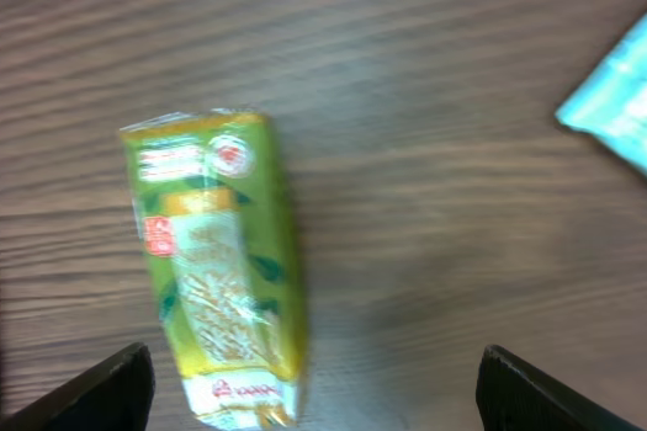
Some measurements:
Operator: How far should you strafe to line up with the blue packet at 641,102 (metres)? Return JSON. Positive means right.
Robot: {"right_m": 0.147}
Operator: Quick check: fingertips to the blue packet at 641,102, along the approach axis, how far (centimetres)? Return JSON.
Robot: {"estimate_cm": 11.3}
